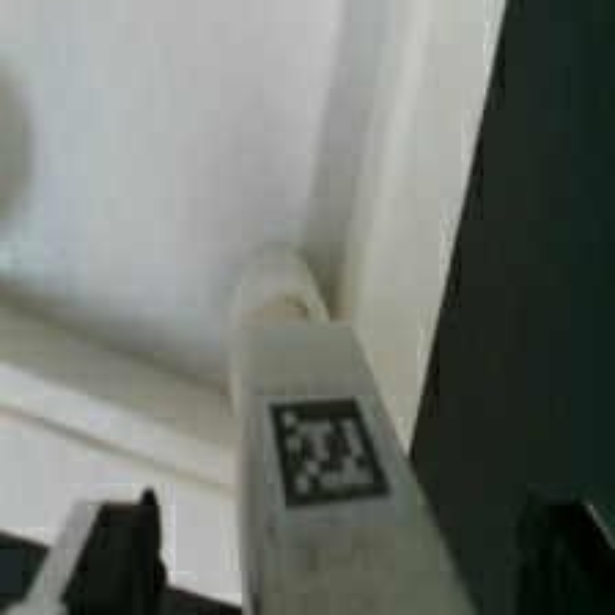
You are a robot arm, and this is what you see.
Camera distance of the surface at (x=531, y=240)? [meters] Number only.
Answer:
0.172
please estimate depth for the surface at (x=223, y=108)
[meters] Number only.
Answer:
0.146
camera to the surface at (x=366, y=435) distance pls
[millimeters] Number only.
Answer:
92
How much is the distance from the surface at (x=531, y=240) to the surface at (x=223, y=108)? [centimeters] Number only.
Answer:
12.1
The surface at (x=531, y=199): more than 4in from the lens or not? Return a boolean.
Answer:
true
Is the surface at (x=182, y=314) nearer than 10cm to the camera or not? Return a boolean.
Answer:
false
